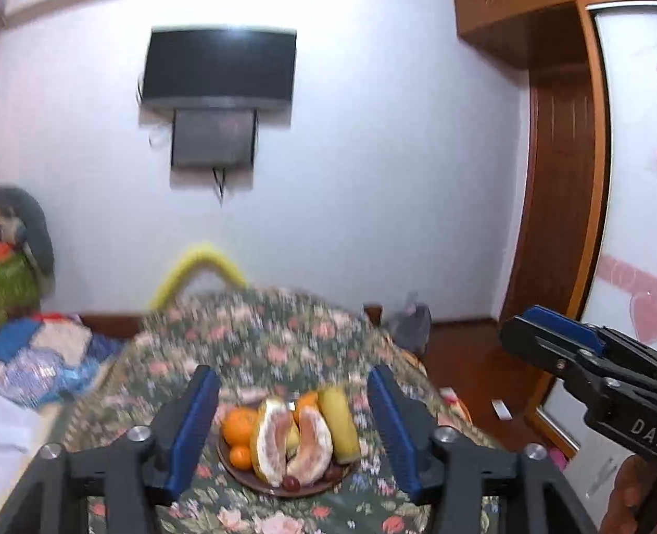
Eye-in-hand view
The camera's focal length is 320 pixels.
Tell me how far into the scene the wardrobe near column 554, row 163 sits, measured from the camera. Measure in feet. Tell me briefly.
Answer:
Depth: 5.6 feet.
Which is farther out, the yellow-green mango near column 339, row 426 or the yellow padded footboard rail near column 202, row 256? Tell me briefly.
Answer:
The yellow padded footboard rail, I'd say.
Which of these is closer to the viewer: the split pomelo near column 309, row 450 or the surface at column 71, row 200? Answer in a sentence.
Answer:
That's the split pomelo near column 309, row 450.
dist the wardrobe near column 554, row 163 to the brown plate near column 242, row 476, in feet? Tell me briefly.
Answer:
Straight line: 7.8 feet.
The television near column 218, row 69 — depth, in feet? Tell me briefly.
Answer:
4.1 feet, roughly.
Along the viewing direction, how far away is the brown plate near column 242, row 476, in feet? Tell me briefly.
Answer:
1.1 feet, roughly.
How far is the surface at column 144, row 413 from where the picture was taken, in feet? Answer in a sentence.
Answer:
That's 1.3 feet.
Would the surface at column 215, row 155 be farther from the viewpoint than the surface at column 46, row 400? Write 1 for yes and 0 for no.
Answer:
1
